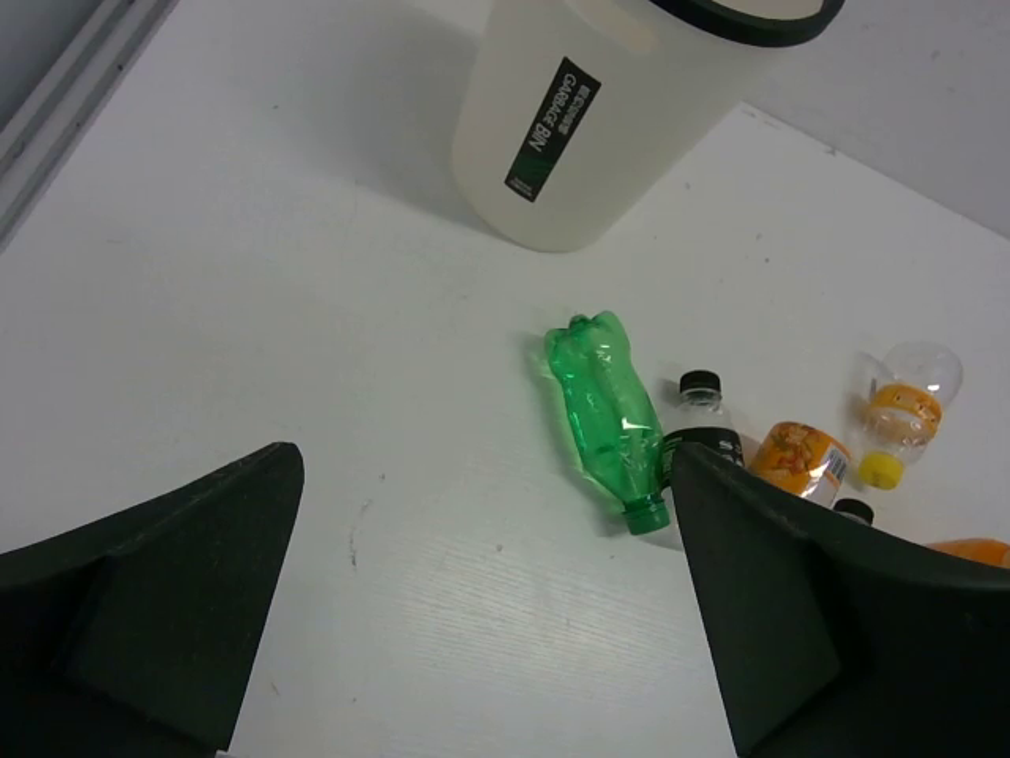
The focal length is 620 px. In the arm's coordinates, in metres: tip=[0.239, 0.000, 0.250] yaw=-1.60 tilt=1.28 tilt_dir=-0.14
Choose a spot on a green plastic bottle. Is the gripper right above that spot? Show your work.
Green plastic bottle: pixel (611, 414)
Spot straight below the gripper: (360, 561)
Offset right in the image: about 0.161 m
Offset up in the image: about 0.101 m
Image right, in the arm's axes = (cos(yaw), sin(yaw)) = (cos(-1.60), sin(-1.60)) = (-0.029, -1.000)
Image up, in the arm's axes = (-sin(yaw), cos(yaw)) = (1.000, -0.029)
Move = offset right * image right + offset up * image up = 0.161 * (-0.029, -1.000) + 0.101 * (1.000, -0.029) = (0.096, -0.164) m
Goal = tip + move = (0.239, 0.000) + (0.096, -0.164) = (0.335, -0.164) m
Distance to move = sqrt(0.096^2 + (-0.164)^2) = 0.190 m
Lined up (within 0.02 m)? 0.190 >= 0.02, so no
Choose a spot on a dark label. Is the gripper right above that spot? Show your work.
Dark label: pixel (573, 90)
Spot straight below the gripper: (360, 561)
Offset right in the image: about 0.082 m
Offset up in the image: about 0.247 m
Image right, in the arm's axes = (cos(yaw), sin(yaw)) = (cos(-1.60), sin(-1.60)) = (-0.029, -1.000)
Image up, in the arm's axes = (-sin(yaw), cos(yaw)) = (1.000, -0.029)
Move = offset right * image right + offset up * image up = 0.082 * (-0.029, -1.000) + 0.247 * (1.000, -0.029) = (0.245, -0.089) m
Goal = tip + move = (0.239, 0.000) + (0.245, -0.089) = (0.484, -0.089) m
Distance to move = sqrt(0.245^2 + (-0.089)^2) = 0.261 m
Lined up (within 0.02 m)? 0.261 >= 0.02, so no
